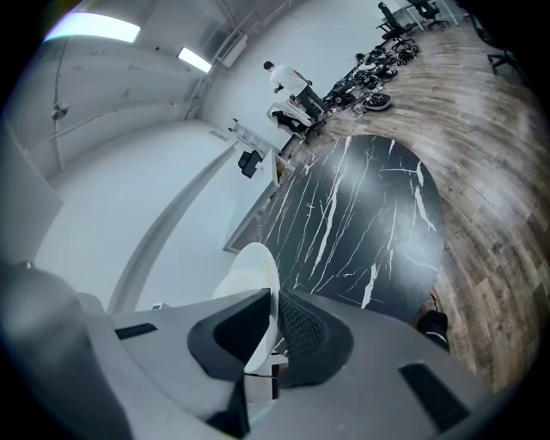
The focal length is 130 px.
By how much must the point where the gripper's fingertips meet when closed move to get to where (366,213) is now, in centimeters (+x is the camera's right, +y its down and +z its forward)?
(20.5, -7.3, 14.4)

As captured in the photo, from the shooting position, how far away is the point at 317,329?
2.26 inches

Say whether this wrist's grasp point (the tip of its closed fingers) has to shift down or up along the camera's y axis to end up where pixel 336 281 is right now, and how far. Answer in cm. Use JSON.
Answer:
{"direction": "down", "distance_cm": 7.1}

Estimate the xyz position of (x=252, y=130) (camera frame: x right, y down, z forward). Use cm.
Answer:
(-77.1, -299.9, 365.3)

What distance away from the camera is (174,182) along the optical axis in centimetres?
139.8

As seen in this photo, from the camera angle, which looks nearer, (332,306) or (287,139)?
(332,306)

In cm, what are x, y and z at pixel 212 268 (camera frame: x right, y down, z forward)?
(-63.9, 46.3, 119.8)

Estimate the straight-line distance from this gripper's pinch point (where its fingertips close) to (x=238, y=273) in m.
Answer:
0.085

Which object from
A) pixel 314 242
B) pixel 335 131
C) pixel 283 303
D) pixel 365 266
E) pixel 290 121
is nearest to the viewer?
pixel 283 303

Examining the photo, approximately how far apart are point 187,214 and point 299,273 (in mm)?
1535

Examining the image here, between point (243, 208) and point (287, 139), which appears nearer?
point (243, 208)

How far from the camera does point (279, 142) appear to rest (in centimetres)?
390.9

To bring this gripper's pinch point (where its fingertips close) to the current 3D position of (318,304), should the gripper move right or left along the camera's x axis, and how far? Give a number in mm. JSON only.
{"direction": "right", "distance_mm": 34}

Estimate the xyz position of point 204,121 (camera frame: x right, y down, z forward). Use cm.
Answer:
(-236.6, -337.1, 335.9)

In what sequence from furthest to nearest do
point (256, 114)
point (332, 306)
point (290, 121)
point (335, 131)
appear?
1. point (256, 114)
2. point (290, 121)
3. point (335, 131)
4. point (332, 306)

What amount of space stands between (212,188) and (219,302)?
2163mm

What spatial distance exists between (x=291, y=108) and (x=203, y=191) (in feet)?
7.028

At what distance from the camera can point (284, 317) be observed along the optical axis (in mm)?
89

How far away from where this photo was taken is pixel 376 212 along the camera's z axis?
23.1 cm

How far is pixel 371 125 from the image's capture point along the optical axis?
1.167 metres

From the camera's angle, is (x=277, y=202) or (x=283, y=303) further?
(x=277, y=202)

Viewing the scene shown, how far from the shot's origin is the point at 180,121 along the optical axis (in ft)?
8.034

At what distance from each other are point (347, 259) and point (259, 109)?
4638 millimetres

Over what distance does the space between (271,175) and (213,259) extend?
3.344 ft

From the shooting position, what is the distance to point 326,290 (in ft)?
0.834

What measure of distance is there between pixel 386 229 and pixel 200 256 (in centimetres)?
142.9

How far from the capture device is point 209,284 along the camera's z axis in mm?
1074
